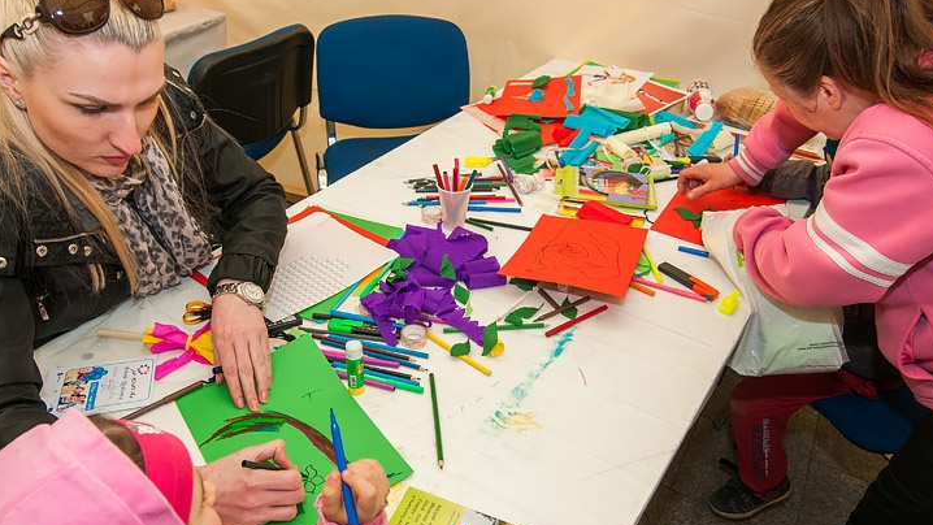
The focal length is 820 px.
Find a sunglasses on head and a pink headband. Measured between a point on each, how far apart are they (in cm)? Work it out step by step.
Sunglasses on head: at (90, 3), depth ≈ 83.0 cm
Pink headband: at (166, 465), depth ≈ 59.7 cm
Offset across the image ≈ 44.8 cm
Depth offset = 83.0 - 59.7 = 23.3 cm
Straight-line distance = √(offset across the image² + depth offset²) = √(44.8² + 23.3²) = 50.5 cm
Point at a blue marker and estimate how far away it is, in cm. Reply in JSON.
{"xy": [345, 486], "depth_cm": 62.9}
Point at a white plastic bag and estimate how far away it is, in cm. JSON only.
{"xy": [773, 317], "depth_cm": 101.5}
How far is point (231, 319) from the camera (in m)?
0.93
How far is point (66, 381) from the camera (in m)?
0.89
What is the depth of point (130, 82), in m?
0.87
